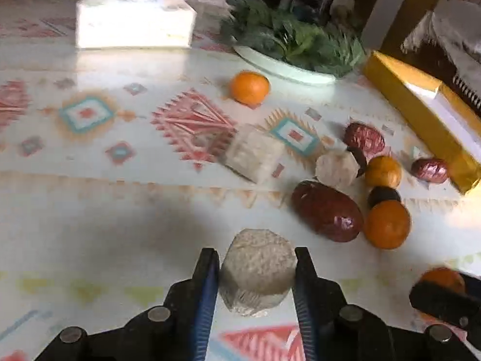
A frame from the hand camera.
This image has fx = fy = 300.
### Is it false that the dark red date sits left of the photo's centre?
Yes.

### Is a left pan the correct fix for the dark plum being off-centre?
No.

### Is a right pan the correct fix for the dark red date being off-centre?
Yes.

### Would swinging the camera left bring the dark plum closer to the middle of the image?
No.

